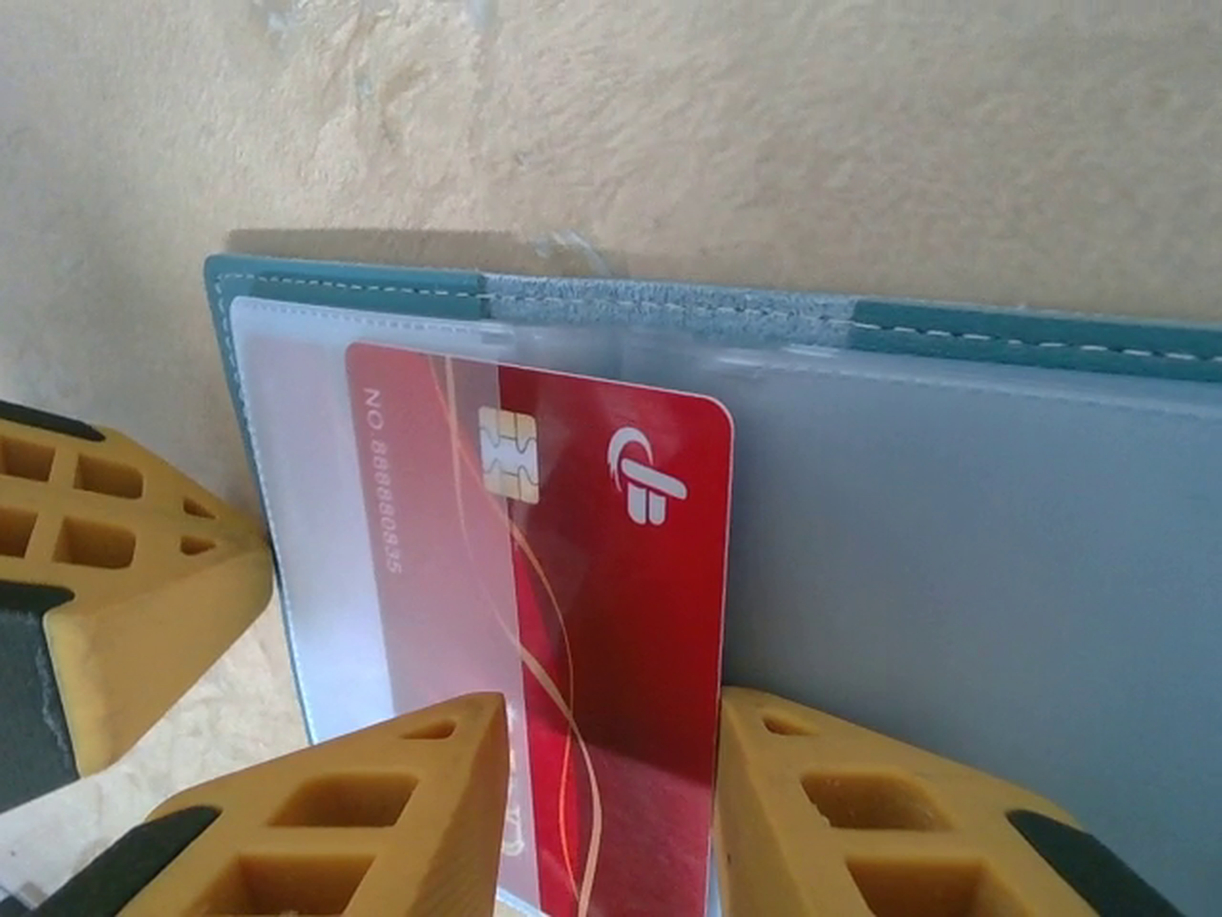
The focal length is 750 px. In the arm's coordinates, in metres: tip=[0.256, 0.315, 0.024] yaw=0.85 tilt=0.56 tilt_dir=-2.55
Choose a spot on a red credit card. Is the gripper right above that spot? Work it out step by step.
Red credit card: pixel (548, 507)
Going straight down, the gripper lands at: (612, 725)
Error right in the image ≈ -0.007 m
Error up in the image ≈ 0.028 m
Image right, in the arm's axes = (cos(yaw), sin(yaw)) = (cos(0.85), sin(0.85)) = (0.660, 0.751)
Image up, in the arm's axes = (-sin(yaw), cos(yaw)) = (-0.751, 0.660)
Move = error right * image right + error up * image up = -0.007 * (0.660, 0.751) + 0.028 * (-0.751, 0.660) = (-0.026, 0.013) m
Goal = tip + move = (0.256, 0.315) + (-0.026, 0.013) = (0.230, 0.328) m
Length of the move = sqrt((-0.026)^2 + 0.013^2) = 0.029 m
Lined up (within 0.02 m)? 0.029 >= 0.02, so no
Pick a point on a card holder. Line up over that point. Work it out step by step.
Card holder: pixel (978, 530)
Going straight down, the gripper lands at: (612, 725)
Error right in the image ≈ 0.037 m
Error up in the image ≈ 0.031 m
Image right, in the arm's axes = (cos(yaw), sin(yaw)) = (cos(0.85), sin(0.85)) = (0.660, 0.751)
Image up, in the arm's axes = (-sin(yaw), cos(yaw)) = (-0.751, 0.660)
Move = error right * image right + error up * image up = 0.037 * (0.660, 0.751) + 0.031 * (-0.751, 0.660) = (0.001, 0.048) m
Goal = tip + move = (0.256, 0.315) + (0.001, 0.048) = (0.257, 0.363) m
Length of the move = sqrt(0.001^2 + 0.048^2) = 0.048 m
Lined up before moving (within 0.02 m)? 0.048 >= 0.02, so no
